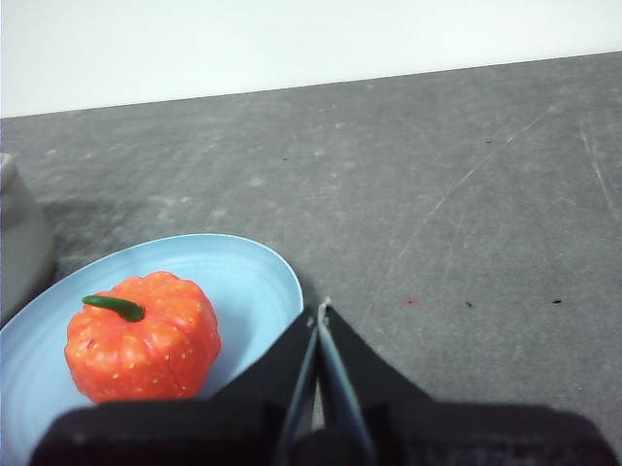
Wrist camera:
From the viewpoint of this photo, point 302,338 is 10 cm away.
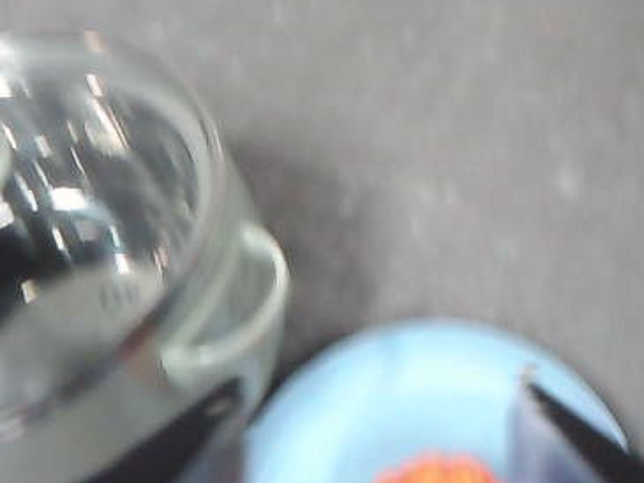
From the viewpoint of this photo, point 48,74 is 45 cm away.
